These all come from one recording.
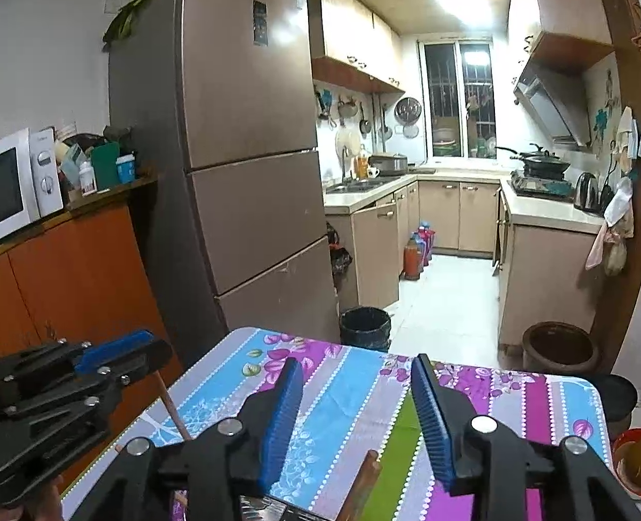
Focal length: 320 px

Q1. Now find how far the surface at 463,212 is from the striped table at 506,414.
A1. roughly 260 cm

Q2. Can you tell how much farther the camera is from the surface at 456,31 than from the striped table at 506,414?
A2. roughly 203 cm

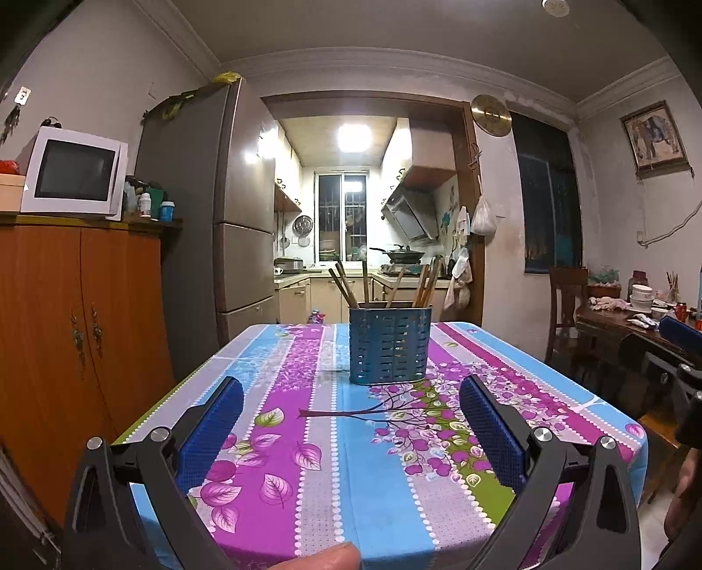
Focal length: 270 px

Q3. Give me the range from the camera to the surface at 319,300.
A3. roughly 340 cm

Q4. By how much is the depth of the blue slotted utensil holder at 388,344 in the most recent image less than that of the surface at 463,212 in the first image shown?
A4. 221 cm

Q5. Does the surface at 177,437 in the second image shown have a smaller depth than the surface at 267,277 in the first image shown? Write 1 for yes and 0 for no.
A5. 1

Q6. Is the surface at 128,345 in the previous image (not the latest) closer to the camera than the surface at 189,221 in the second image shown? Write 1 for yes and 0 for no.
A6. 1

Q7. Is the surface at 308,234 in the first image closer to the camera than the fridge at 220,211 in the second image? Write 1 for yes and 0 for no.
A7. 0

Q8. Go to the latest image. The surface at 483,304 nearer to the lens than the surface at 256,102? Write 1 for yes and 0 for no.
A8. 0

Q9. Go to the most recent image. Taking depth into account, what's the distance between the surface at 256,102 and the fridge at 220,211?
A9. roughly 65 cm

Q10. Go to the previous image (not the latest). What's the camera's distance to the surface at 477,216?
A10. roughly 262 cm

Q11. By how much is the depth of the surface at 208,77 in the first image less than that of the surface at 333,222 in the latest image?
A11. 314 cm

